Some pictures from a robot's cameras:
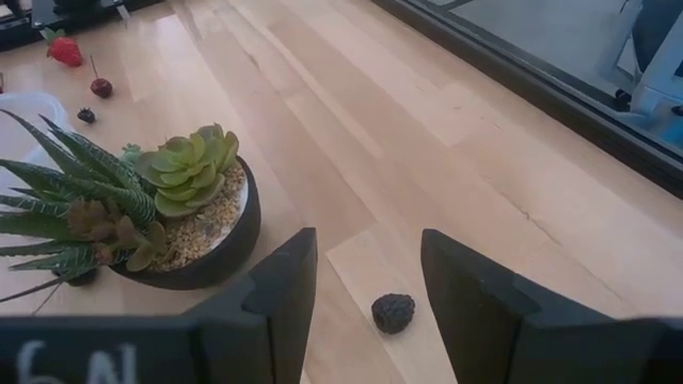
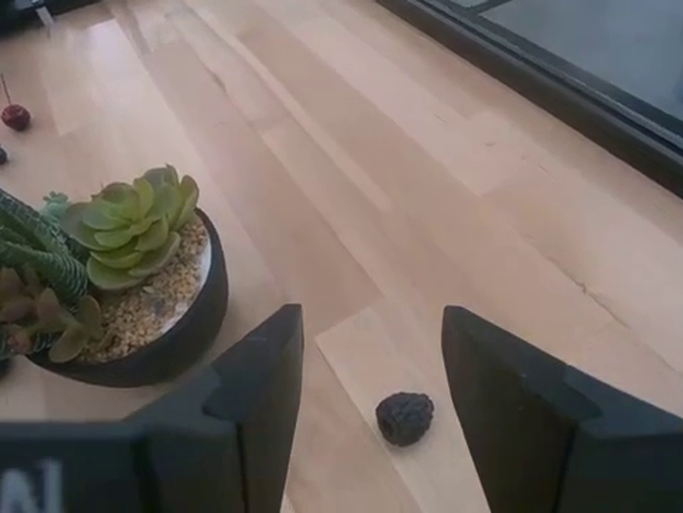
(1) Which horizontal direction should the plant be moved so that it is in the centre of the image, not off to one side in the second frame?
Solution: Right
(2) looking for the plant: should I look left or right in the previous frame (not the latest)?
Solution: Left
